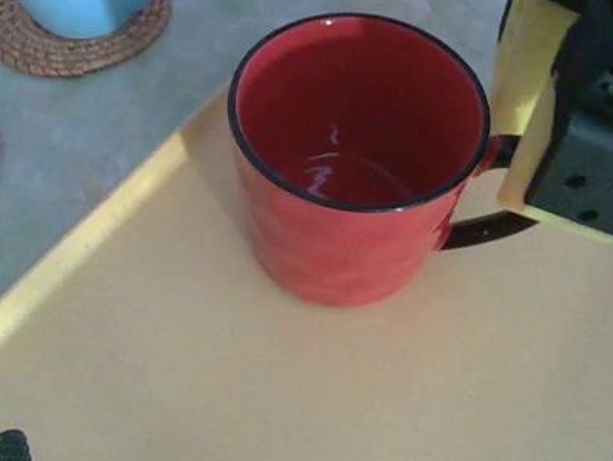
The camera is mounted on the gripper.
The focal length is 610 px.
camera-to-point (387,241) distance ... 7.9 inches
camera-to-point (214,196) distance ... 11.1 inches
camera-to-point (262,329) distance ... 9.9 inches
camera-to-point (128,110) distance ... 12.3 inches
camera-to-point (151,171) distance ... 11.1 inches
camera-to-point (590,224) distance ... 7.2 inches
